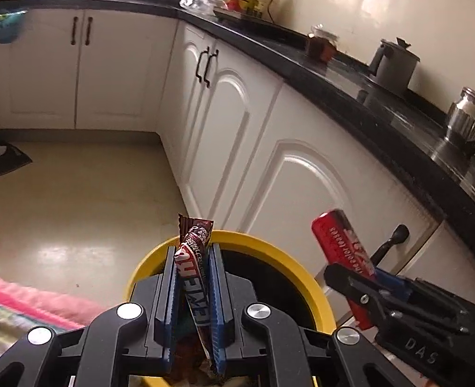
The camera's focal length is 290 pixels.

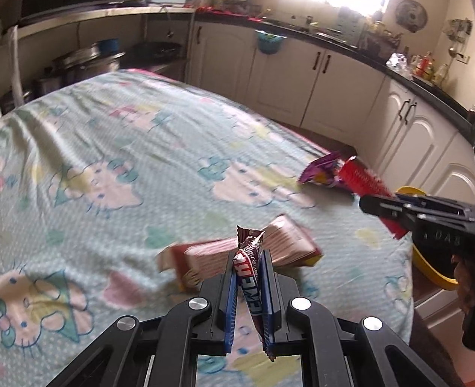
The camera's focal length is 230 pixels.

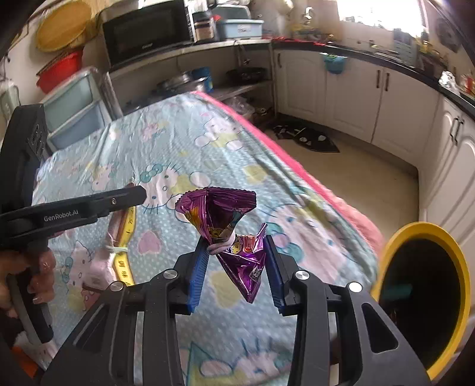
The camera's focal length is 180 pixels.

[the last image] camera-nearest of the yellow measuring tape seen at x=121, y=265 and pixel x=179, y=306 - pixel x=179, y=306
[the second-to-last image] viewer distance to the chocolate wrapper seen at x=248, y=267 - 9 centimetres
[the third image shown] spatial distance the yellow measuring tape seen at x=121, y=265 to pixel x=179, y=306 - 11 centimetres
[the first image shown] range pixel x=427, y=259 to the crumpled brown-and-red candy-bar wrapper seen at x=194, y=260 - 32 centimetres
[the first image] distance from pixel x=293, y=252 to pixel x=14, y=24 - 121 centimetres
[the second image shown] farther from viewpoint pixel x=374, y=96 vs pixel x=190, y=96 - pixel x=374, y=96
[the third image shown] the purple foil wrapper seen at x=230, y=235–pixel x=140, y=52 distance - 88 centimetres
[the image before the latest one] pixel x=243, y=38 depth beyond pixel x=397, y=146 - 29 centimetres
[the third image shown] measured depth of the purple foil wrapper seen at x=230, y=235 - 11 centimetres
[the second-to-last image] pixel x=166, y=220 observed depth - 22 centimetres
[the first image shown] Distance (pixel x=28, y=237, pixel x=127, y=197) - 44 centimetres
